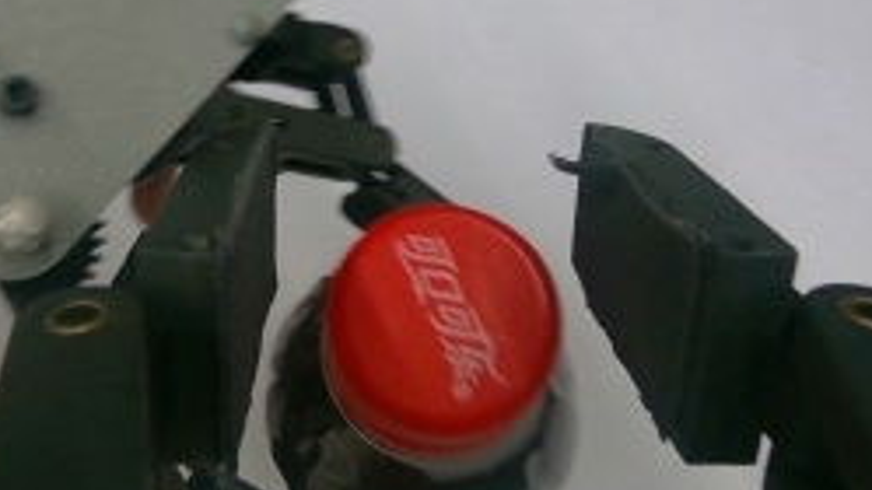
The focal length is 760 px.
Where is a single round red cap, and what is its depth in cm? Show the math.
Pixel: (443, 327)
Edges: (389, 454), (494, 218)
Size in the image = √((494 − 389)² + (454 − 218)²) = 258 px
Real size ≈ 2.8 cm
Depth = focal length × real size / size in the image = 760 × 2.8 / 258 = 8.2 cm
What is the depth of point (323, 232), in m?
0.309
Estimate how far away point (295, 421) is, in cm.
11.9
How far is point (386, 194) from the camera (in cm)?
16.4
